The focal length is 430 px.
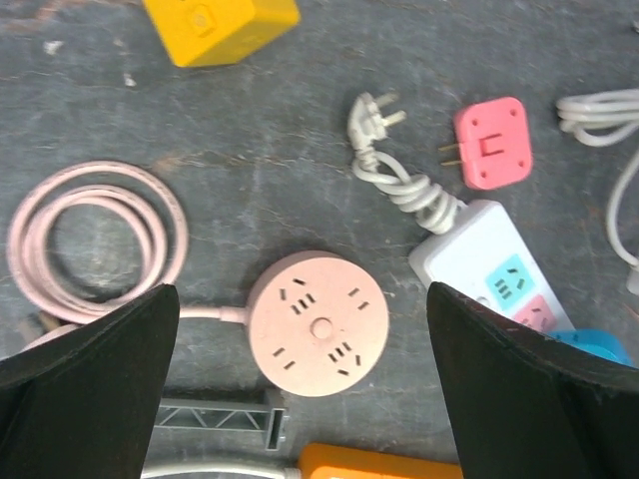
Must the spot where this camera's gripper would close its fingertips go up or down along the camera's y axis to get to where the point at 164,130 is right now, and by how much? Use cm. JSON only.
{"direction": "up", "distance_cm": 9.2}

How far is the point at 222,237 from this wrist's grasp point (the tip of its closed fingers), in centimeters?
16.7

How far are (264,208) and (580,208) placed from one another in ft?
0.917

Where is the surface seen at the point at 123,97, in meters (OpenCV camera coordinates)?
(-0.127, -0.092, 0.275)

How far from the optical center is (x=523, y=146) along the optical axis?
34.1 centimetres

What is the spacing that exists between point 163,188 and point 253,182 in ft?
0.199

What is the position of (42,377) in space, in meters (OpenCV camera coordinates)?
(-0.048, 0.024, 0.073)

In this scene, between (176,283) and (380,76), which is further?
(380,76)

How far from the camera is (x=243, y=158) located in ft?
0.984

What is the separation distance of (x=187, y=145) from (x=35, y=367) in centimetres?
23.1

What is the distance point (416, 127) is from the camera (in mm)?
333

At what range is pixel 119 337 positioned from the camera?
0.100 m

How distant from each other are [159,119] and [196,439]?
23.1cm

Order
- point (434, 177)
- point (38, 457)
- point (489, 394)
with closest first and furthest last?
point (38, 457) → point (489, 394) → point (434, 177)

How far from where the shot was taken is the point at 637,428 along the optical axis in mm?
57

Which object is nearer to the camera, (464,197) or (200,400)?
(200,400)

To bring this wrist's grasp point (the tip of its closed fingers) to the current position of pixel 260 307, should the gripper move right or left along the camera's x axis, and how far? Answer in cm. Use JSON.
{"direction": "left", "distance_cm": 3.3}

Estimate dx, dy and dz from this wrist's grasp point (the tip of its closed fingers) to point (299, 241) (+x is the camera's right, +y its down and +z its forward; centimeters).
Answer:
(-0.9, -1.7, 16.9)

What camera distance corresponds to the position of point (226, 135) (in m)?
0.295

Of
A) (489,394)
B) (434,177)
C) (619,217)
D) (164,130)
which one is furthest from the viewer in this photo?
(619,217)

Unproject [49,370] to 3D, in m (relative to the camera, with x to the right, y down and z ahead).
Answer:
(-0.049, 0.024, 0.077)

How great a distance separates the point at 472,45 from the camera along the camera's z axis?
0.337 meters

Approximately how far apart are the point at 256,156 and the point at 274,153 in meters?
0.013

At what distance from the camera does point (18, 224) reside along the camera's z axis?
0.259 m

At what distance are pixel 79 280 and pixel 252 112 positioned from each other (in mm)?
162

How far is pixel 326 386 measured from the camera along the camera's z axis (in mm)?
306

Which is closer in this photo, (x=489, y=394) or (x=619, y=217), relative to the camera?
(x=489, y=394)
